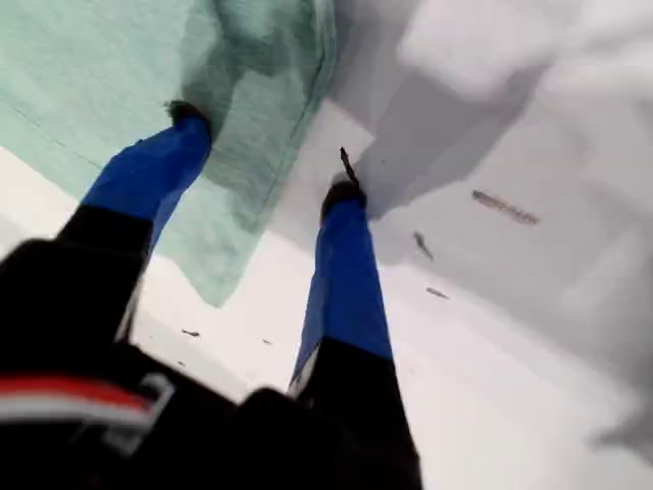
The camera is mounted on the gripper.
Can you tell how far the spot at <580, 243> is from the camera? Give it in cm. Around 14 centimeters.
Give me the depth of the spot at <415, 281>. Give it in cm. It's about 18 centimeters away.
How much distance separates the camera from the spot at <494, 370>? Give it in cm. 18 centimeters from the camera.
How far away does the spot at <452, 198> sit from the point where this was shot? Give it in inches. Somewhere near 6 inches.
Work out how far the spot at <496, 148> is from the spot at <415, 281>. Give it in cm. roughly 6 centimeters
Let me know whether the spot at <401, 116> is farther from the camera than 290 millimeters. no
